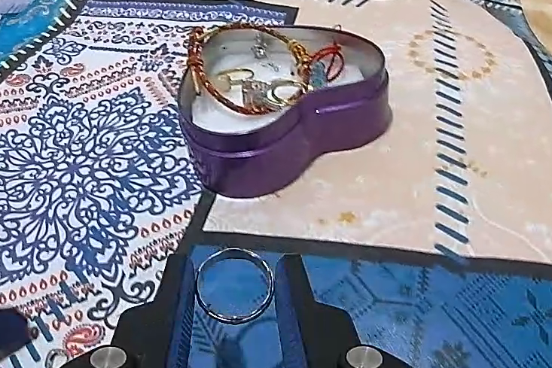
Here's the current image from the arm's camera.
For a two-finger grasp, how wide is the purple heart-shaped tin? A rough figure will do. Tell me briefly.
Edge to edge, the purple heart-shaped tin spans 9 centimetres.

